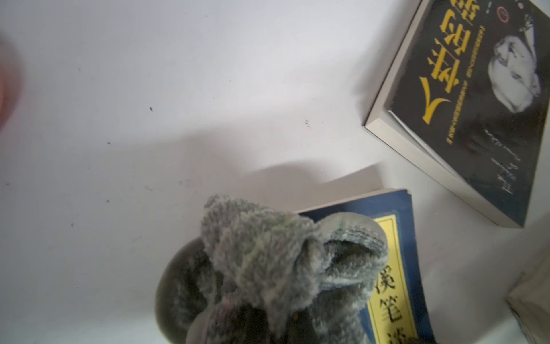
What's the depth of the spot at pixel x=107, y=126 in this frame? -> 0.114 m.
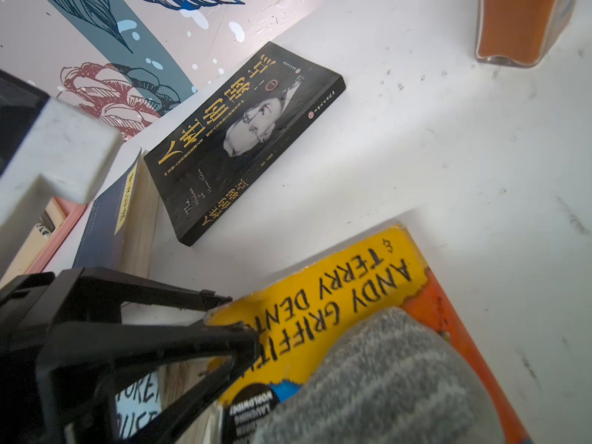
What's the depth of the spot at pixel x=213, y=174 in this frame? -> 0.235 m.
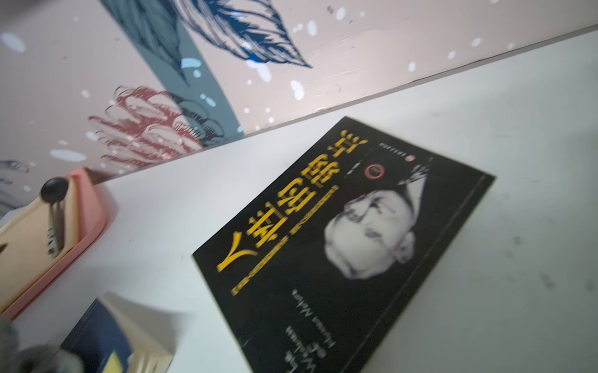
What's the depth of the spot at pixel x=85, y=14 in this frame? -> 0.246 m.
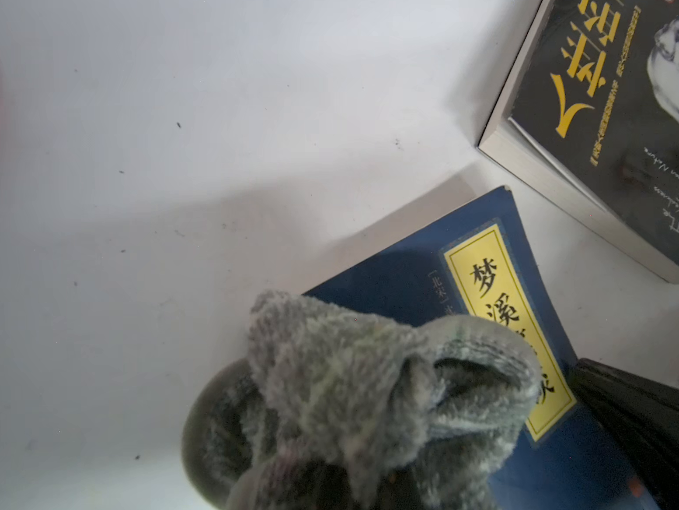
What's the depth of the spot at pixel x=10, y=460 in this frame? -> 0.111 m.
